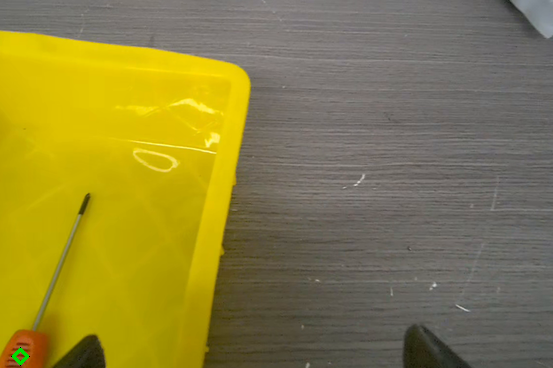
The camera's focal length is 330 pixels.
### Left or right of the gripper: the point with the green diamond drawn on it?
left

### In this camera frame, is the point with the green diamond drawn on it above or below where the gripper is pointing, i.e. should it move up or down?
down

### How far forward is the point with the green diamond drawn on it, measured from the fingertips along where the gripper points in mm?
36

